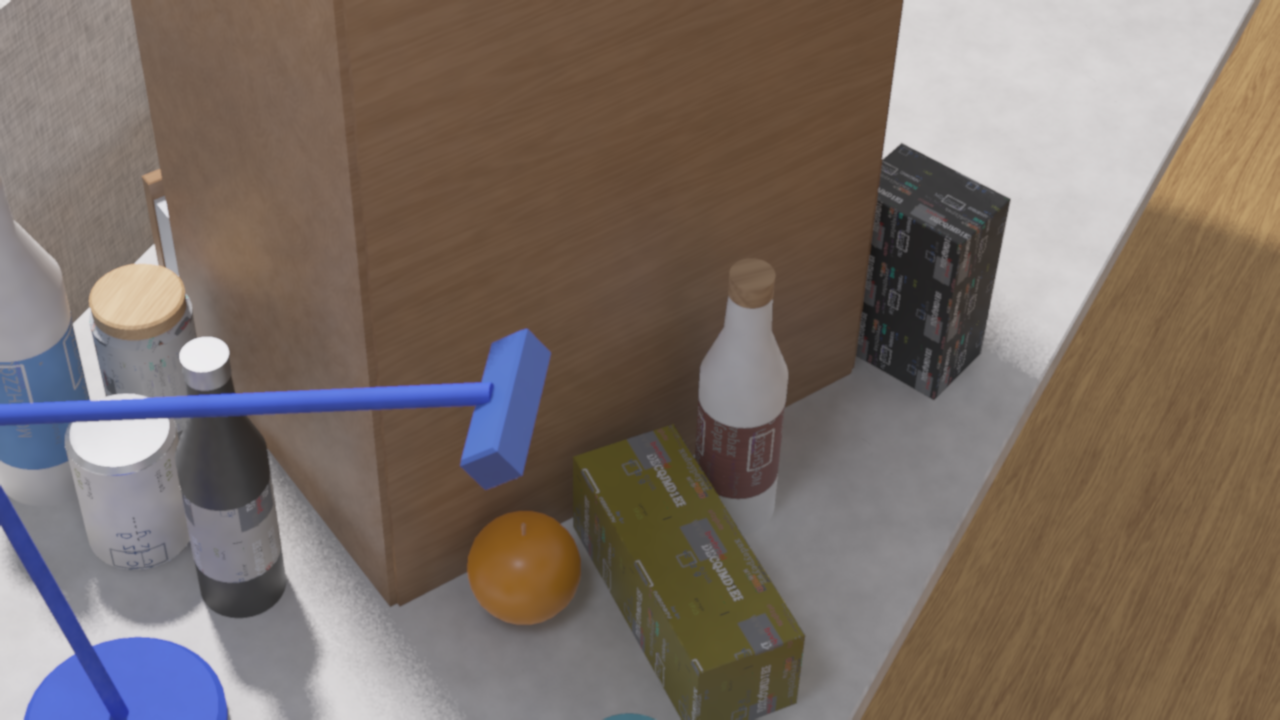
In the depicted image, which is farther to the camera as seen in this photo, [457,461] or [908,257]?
[908,257]

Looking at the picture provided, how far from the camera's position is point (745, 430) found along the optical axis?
1.501 metres

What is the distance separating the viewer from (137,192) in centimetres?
191.0

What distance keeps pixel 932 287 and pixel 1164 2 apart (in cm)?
57.9

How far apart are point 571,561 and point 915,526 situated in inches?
10.45

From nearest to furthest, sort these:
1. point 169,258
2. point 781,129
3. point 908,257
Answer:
1. point 781,129
2. point 908,257
3. point 169,258

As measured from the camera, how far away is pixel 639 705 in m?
1.477

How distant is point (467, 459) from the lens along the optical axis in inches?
45.01

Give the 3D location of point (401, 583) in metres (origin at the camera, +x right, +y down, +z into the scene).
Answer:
(-0.164, 0.154, 1.513)

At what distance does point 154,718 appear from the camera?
144.0cm

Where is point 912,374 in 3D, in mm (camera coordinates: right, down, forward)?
(207, 11, 1676)

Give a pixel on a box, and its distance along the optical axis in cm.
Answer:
[686, 579], 145.4 cm

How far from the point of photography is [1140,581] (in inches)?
92.68

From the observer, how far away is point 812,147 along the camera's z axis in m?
1.483

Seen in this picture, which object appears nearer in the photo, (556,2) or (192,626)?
(556,2)

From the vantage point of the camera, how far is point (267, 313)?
4.879ft

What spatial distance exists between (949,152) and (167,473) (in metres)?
0.745

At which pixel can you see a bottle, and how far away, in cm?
[228,495], 142.7 cm

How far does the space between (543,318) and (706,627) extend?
22.6cm
